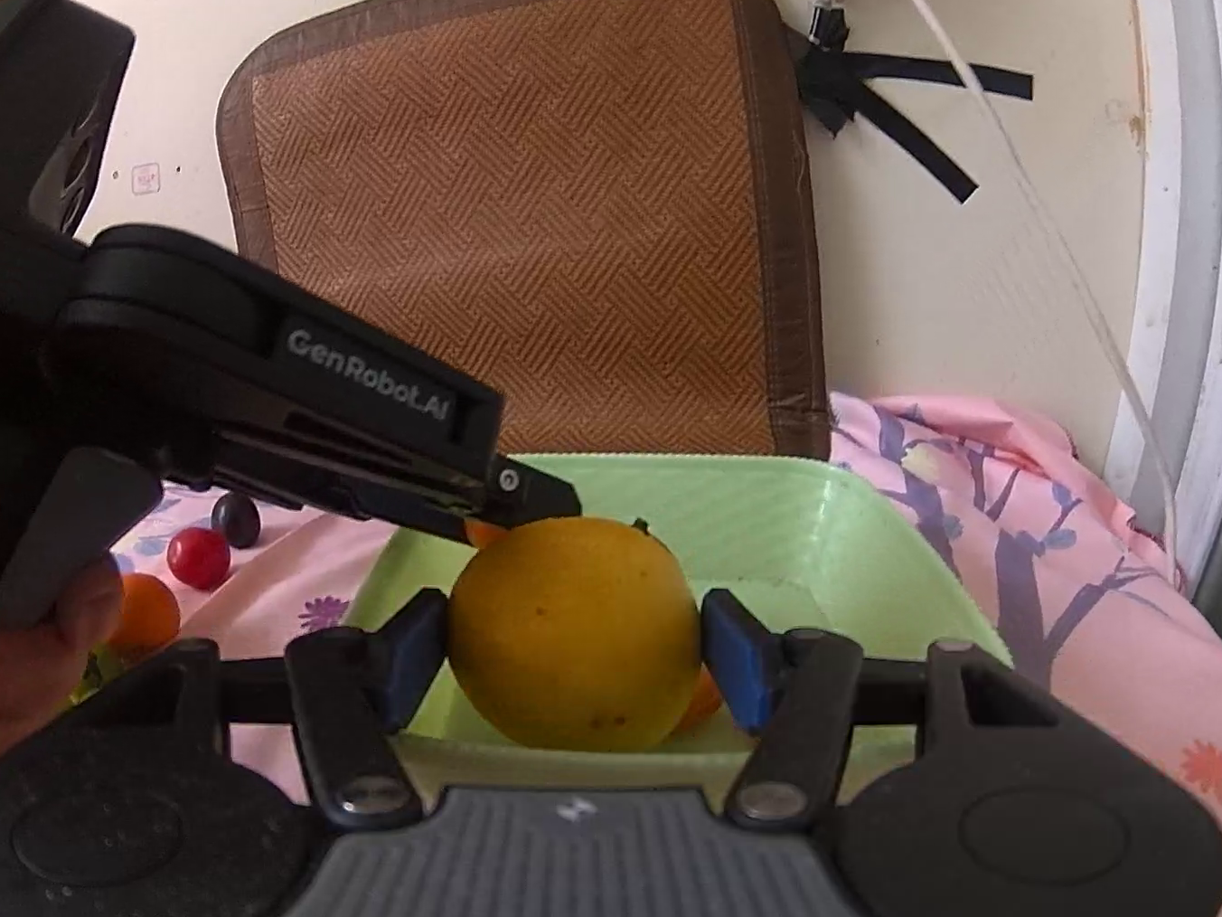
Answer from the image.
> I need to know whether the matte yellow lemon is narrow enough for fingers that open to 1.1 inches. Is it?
Nope
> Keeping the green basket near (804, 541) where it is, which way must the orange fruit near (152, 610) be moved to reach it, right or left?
Right
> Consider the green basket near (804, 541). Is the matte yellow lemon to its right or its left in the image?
Left
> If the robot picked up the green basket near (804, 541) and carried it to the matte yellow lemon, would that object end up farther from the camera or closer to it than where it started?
Closer
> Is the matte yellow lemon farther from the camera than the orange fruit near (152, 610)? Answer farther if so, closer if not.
Closer
